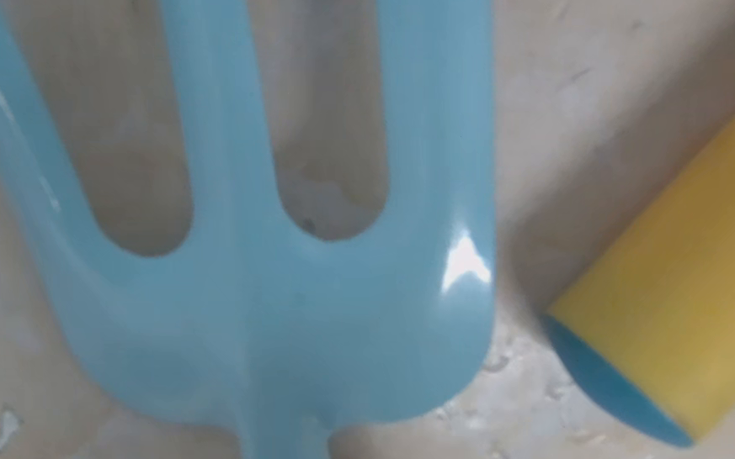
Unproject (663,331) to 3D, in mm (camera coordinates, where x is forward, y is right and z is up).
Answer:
(78, 36, -12)

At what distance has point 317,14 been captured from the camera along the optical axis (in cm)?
7.7

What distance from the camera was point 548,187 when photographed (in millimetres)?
91

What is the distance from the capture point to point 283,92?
3.09 inches

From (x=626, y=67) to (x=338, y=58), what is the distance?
41mm

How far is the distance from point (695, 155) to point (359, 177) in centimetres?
5.0

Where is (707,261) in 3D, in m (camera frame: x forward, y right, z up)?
(0.078, 0.041, -0.004)

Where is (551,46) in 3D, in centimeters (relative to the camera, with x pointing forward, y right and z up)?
(8.5, 2.4, 2.3)

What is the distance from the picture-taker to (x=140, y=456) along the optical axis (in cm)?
8.9

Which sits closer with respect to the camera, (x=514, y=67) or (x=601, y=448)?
(x=514, y=67)

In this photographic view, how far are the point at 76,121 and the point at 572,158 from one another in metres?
0.07

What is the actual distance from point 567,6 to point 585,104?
0.043 ft

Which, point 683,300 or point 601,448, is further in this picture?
point 601,448

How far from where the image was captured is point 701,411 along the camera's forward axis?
0.261 feet

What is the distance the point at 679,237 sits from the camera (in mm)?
81

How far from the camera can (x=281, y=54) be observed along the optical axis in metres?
0.08

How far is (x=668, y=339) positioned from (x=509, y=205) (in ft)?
0.09

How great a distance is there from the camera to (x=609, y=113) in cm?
8.9

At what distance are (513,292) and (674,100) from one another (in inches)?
1.34

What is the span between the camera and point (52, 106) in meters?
0.07
